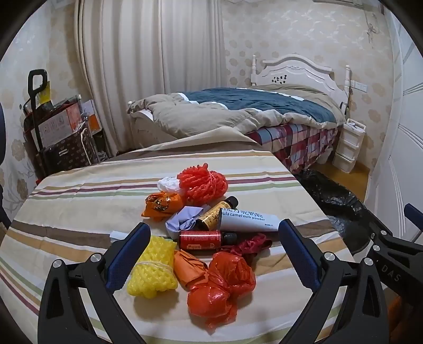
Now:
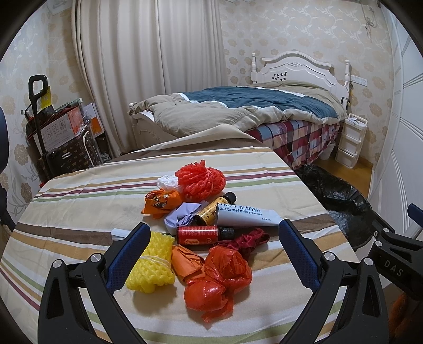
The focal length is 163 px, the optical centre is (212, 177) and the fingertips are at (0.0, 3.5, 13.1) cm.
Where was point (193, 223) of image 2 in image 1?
[195, 228]
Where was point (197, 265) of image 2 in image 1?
[200, 270]
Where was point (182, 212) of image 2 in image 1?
[184, 216]
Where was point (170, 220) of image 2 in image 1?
[171, 224]
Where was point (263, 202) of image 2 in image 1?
[265, 207]
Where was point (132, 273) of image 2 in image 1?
[134, 279]
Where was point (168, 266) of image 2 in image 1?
[171, 272]
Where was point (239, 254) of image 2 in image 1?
[244, 260]
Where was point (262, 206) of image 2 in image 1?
[264, 210]
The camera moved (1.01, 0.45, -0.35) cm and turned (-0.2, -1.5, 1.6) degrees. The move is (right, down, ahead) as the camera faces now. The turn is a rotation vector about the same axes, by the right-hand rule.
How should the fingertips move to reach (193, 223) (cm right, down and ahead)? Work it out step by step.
Same point in image 1: (195, 228)
Lens distortion: small
With the camera's turn undone = (195, 228) rotated by (0.2, 1.5, -1.6) degrees = (201, 228)
Shift in x = 201 - 193 = 8 px, too small to triangulate
Depth by eye ≈ 20.5 cm
Right of the camera ≈ -2.4 cm
Down from the camera ≈ 6.0 cm
From the fingertips = (right, down, depth) - fingertips = (-2.4, 6.0, 20.5) - (0.0, 3.5, 13.1) = (-2.4, 2.5, 7.4) cm
Between the fingers? no
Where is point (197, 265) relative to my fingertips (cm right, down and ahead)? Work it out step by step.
Same point in image 1: (200, 270)
Lens distortion: significant, but it mostly cancels in the depth
With the camera's turn undone = (200, 270) rotated by (0.2, 1.5, -1.6) degrees = (207, 269)
Shift in x = 207 - 197 = 10 px
Pixels from centre = 207 - 212 = -5 px
Depth = (focal length * move right - pixels from centre * move ahead) / shift = (163 * 1.01 - (-5) * (-0.35)) / 10 = (164.63 - 1.75) / 10 = 162.88 / 10 = 16.3 cm
Right of the camera ≈ -1.7 cm
Down from the camera ≈ 9.8 cm
From the fingertips = (right, down, depth) - fingertips = (-1.7, 9.8, 16.3) - (0.0, 3.5, 13.1) = (-1.7, 6.3, 3.2) cm
Between the fingers? no
